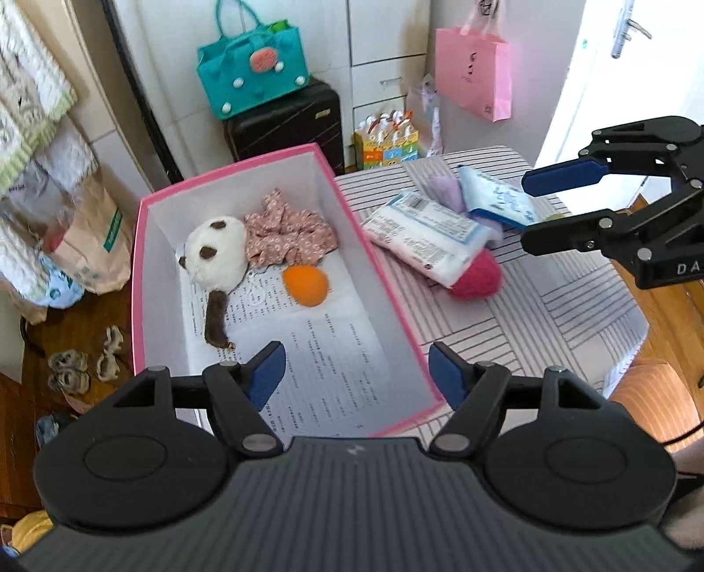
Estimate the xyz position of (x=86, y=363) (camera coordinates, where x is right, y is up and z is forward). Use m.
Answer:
(-1.034, -0.355, 0.919)

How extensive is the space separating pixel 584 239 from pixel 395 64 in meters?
1.252

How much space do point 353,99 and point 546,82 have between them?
73.4 centimetres

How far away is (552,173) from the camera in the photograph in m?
0.170

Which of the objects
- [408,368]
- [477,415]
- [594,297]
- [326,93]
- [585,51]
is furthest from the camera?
[326,93]

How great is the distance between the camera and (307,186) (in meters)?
0.370

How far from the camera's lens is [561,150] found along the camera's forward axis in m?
0.828

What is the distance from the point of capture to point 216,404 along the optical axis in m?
0.075

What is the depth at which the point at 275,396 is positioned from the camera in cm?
29.1

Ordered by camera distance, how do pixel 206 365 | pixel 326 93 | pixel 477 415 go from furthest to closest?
1. pixel 326 93
2. pixel 206 365
3. pixel 477 415

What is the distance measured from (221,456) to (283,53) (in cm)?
94.5

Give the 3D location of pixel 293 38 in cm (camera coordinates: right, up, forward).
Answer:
(-16.5, 63.2, 71.5)

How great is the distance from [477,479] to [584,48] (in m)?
0.952

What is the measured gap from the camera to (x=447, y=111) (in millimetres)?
1163

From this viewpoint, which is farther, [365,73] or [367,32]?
[365,73]

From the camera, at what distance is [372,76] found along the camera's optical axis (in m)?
1.105

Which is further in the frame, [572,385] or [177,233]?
[177,233]

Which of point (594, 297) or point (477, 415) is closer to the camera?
point (477, 415)

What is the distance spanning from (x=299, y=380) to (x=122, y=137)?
115.3cm

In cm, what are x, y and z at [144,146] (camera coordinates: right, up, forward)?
(-83.8, 50.0, 105.2)

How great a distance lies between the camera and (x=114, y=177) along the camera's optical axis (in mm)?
989

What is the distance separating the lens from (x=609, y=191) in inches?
44.09

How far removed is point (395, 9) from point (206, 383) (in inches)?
50.41
